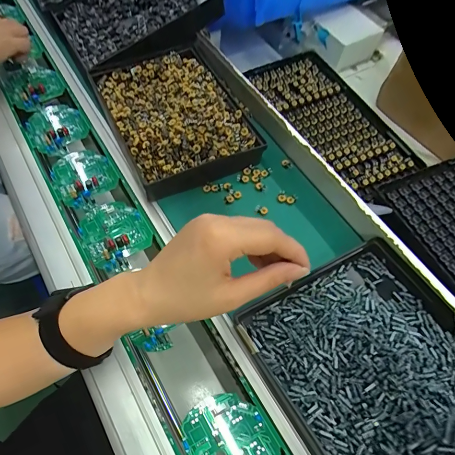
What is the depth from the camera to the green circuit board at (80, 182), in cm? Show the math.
Opposite edges: (55, 190), (110, 161)
Actual size across the view ≈ 8.6 cm
Size in pixels = √((110 − 55)² + (190 − 161)²) = 62 px
Focal length ≈ 340 px
Distance = focal length × actual size / size in pixels = 340 × 8.6 / 62 = 47.2 cm
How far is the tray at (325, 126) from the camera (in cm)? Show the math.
Opposite edges: (275, 61), (390, 180)
Actual size across the view ≈ 28.9 cm
Size in pixels = √((390 − 275)² + (180 − 61)²) = 165 px
Distance = focal length × actual size / size in pixels = 340 × 28.9 / 165 = 59.6 cm
